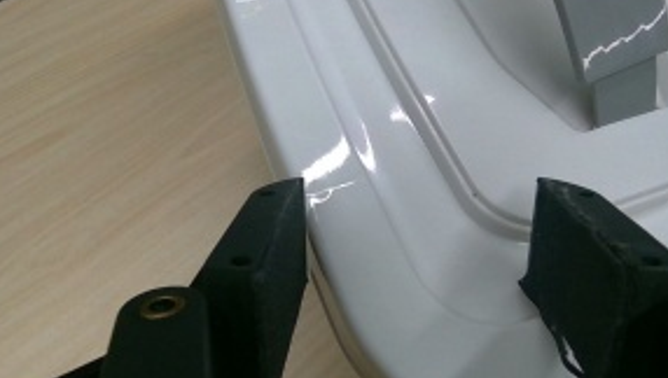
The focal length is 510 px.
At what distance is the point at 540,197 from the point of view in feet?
0.32

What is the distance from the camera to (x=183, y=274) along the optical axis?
0.793ft

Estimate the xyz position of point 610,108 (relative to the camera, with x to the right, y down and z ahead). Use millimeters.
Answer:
(90, -26, 158)

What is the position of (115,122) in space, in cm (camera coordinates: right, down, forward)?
(-11.7, -3.6, 28.5)

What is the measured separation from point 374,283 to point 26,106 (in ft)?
0.86

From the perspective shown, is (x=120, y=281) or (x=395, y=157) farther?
(x=120, y=281)

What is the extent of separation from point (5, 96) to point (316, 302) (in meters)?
0.21

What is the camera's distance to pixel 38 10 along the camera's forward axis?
1.079 feet

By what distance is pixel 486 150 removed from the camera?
151 mm

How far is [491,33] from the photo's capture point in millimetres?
178

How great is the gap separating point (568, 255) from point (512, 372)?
26 millimetres

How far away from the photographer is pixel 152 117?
286 mm

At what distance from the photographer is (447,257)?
0.12 meters

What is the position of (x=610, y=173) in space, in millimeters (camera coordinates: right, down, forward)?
(84, -5, 147)

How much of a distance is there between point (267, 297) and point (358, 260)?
40mm

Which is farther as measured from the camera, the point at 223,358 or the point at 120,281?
the point at 120,281

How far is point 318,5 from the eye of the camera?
177 mm

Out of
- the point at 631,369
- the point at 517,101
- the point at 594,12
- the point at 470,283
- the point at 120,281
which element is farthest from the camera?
the point at 120,281

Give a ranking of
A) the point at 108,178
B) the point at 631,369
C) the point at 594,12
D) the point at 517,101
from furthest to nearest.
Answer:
the point at 108,178
the point at 517,101
the point at 594,12
the point at 631,369

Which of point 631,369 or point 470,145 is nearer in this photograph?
point 631,369

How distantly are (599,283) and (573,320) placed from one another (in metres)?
0.01

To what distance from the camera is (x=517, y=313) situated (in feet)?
0.34
